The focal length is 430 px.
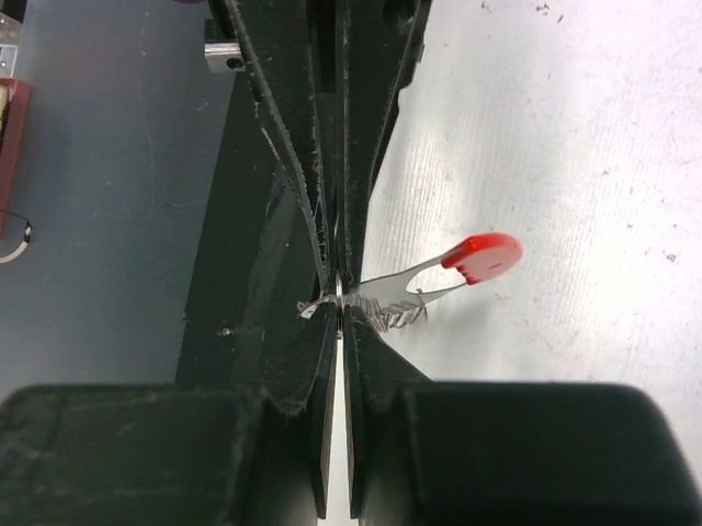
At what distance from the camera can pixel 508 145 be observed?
32.1 centimetres

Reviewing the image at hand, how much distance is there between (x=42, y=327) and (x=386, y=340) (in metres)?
0.43

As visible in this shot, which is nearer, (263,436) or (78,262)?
(263,436)

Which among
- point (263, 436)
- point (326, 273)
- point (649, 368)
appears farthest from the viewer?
point (649, 368)

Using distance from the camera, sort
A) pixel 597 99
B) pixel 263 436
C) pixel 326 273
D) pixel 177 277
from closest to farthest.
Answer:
pixel 263 436
pixel 326 273
pixel 597 99
pixel 177 277

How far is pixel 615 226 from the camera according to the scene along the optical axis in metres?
0.29

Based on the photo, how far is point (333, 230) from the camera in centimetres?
12.6

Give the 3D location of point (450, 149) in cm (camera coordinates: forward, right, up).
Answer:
(33.8, 8.0, 8.8)

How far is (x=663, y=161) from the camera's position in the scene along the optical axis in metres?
0.28

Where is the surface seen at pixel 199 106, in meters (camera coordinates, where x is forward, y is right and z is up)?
(0.438, -0.153, 0.158)

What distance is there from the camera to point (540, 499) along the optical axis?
29mm

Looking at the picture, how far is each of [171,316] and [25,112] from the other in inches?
14.04

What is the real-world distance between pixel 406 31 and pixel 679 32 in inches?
11.38

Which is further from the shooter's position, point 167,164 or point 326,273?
point 167,164

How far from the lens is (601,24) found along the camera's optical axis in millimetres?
302

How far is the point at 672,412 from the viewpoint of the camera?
10.65 inches

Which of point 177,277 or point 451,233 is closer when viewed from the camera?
point 451,233

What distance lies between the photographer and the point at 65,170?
1.682 feet

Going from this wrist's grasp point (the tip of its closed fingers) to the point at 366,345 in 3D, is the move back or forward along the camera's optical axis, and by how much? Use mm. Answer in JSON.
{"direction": "back", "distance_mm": 46}

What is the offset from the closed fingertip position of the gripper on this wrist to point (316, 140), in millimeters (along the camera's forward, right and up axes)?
(-34, -6, 51)

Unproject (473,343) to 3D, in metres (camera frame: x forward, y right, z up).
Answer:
(0.321, 0.093, -0.061)

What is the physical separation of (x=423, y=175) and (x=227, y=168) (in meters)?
0.19

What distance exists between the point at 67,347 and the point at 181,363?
172 mm

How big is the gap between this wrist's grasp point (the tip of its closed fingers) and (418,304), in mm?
197

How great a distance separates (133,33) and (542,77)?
44.0cm

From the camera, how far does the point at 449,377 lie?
326 mm

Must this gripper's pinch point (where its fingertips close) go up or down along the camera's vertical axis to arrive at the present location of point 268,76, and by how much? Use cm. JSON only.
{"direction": "up", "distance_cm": 6.5}
